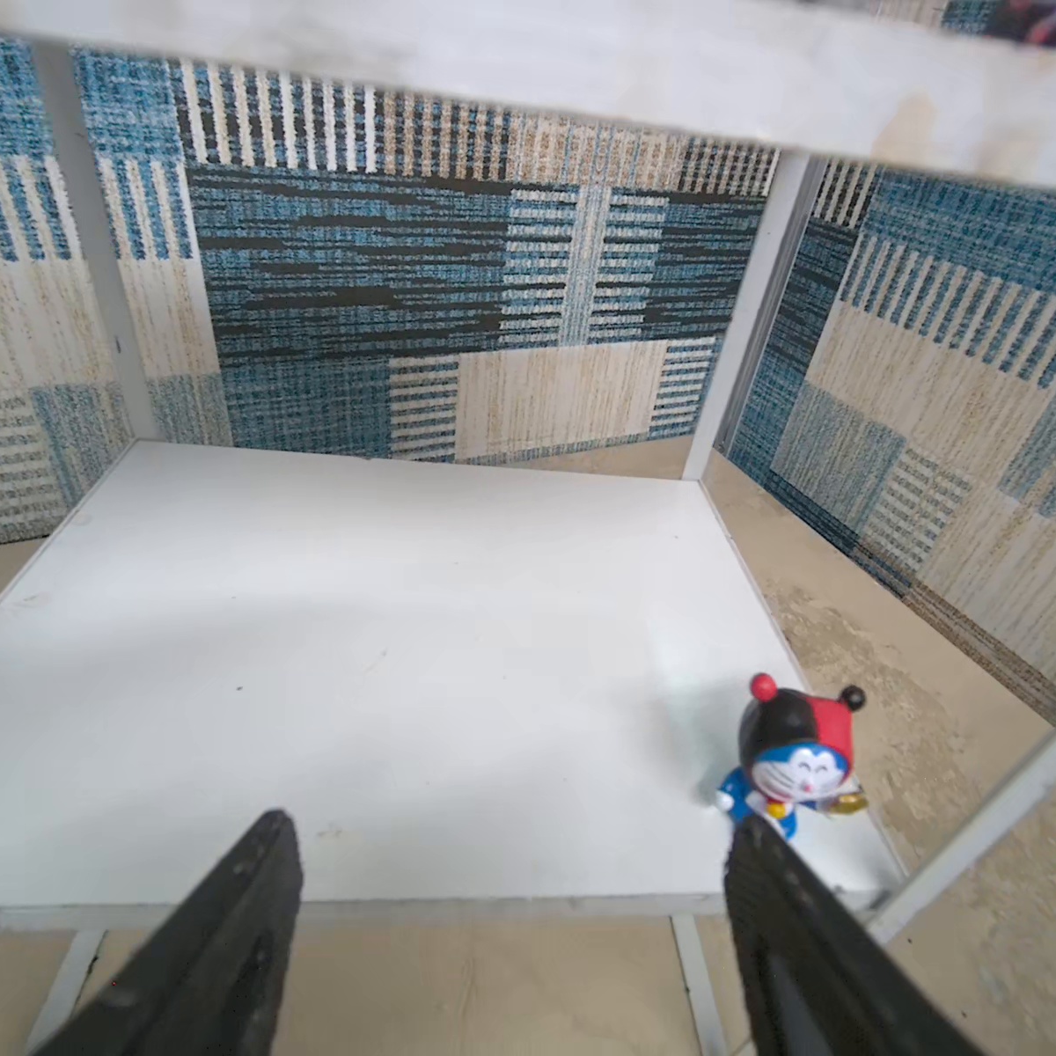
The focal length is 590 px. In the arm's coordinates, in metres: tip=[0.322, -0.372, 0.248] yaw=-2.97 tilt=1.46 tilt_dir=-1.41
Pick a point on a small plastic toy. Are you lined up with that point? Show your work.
Small plastic toy: at (797, 731)
Spot straight below the gripper: (483, 1031)
Error right in the image ~ 0.075 m
Error up in the image ~ 0.047 m
Image right, in the arm's axes = (cos(yaw), sin(yaw)) = (cos(-2.97), sin(-2.97)) = (-0.985, -0.171)
Image up, in the arm's axes = (-sin(yaw), cos(yaw)) = (0.171, -0.985)
Move = error right * image right + error up * image up = 0.075 * (-0.985, -0.171) + 0.047 * (0.171, -0.985) = (-0.066, -0.059) m
Goal = tip + move = (0.322, -0.372) + (-0.066, -0.059) = (0.256, -0.431) m
Length of the move = sqrt((-0.066)**2 + (-0.059)**2) = 0.089 m
Lined up (within 0.02 m)? 0.089 >= 0.02, so no
